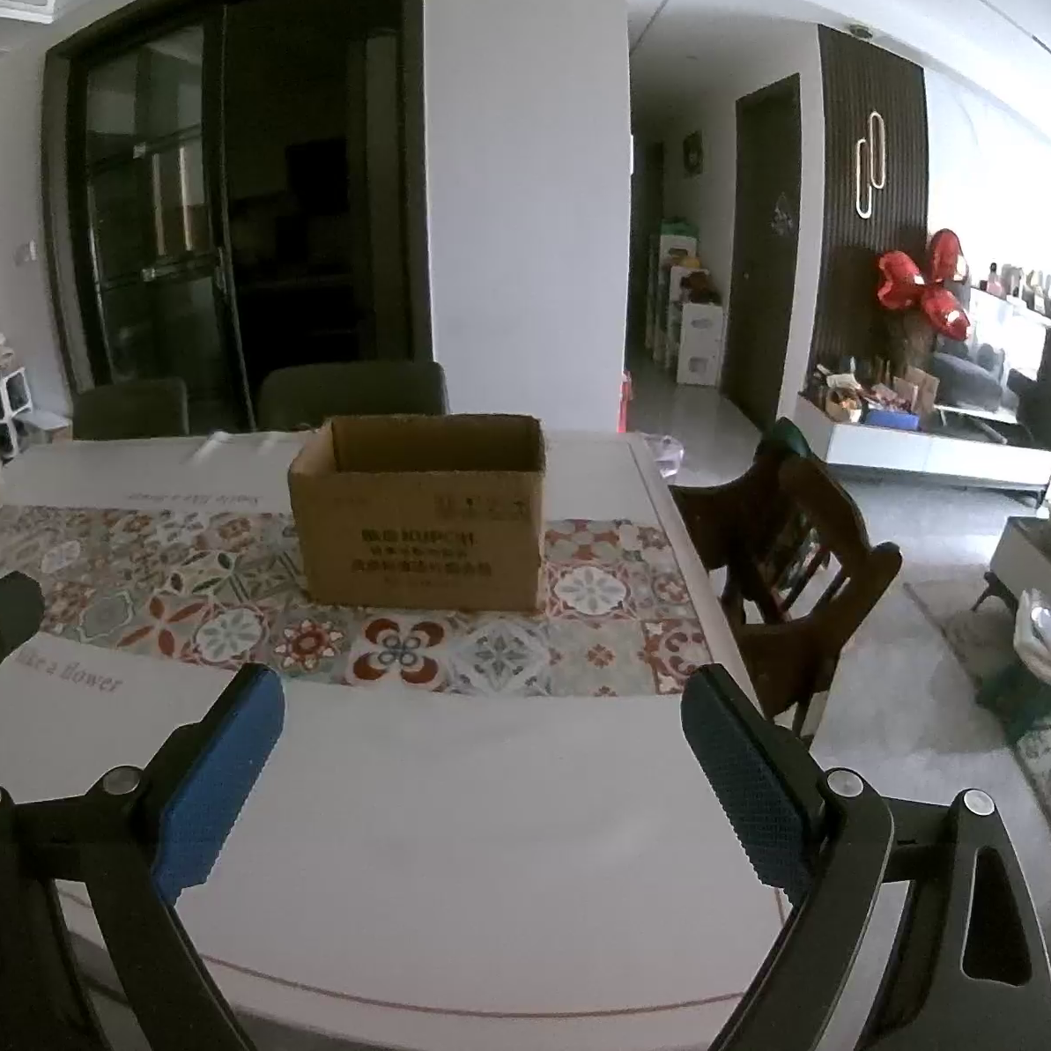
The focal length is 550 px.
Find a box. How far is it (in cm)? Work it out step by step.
Pixel: (423, 514)
Edge pixels: (292, 510), (542, 514)
Size in the image = √((542 - 292)² + (514 - 510)²) = 250 px
Physical size ≈ 22.9 cm
Distance from the camera = focal length × physical size / size in the image = 550 × 22.9 / 250 = 50.4 cm
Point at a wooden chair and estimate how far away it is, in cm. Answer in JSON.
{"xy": [793, 558], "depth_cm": 68.2}
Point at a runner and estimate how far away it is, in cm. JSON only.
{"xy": [211, 611], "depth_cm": 53.3}
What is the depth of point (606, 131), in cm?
126.8
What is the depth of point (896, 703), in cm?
115.1
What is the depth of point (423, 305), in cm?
156.7
